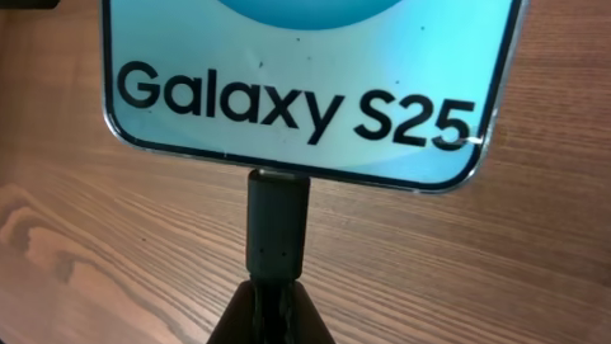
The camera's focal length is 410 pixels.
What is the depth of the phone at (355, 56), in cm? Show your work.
Actual size ≈ 6.8 cm
Endpoints: (103, 56), (511, 56)
Apparent size = 511 - 103 = 408 px
Distance = focal length · actual size / apparent size = 410 · 6.8 / 408 = 6.8 cm
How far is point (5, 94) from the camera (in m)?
0.712
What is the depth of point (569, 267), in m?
0.258
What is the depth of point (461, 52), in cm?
6.4
